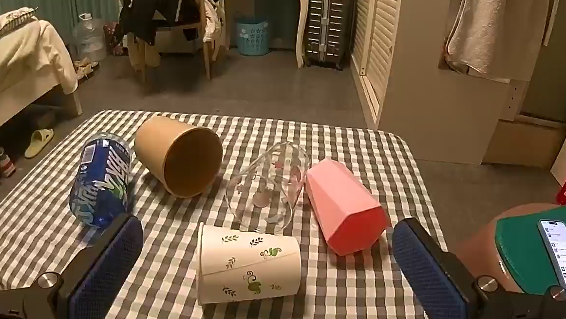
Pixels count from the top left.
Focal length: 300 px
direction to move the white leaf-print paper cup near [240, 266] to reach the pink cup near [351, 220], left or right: right
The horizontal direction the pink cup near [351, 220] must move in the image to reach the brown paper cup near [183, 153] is left.
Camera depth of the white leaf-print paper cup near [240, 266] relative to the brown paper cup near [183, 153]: closer.
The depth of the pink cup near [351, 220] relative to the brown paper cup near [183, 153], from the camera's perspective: closer.
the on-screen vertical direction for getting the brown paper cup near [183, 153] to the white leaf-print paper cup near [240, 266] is down
